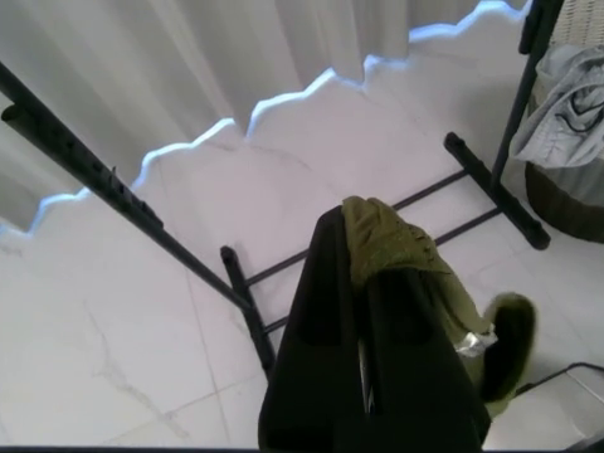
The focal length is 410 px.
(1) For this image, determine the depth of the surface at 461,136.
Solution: about 1.179 m
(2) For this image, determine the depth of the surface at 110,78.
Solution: about 1.153 m
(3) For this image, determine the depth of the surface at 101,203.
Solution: about 1.365 m
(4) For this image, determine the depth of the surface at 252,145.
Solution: about 1.342 m
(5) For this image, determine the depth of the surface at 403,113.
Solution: about 1.268 m
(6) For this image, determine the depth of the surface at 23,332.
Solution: about 1.187 m
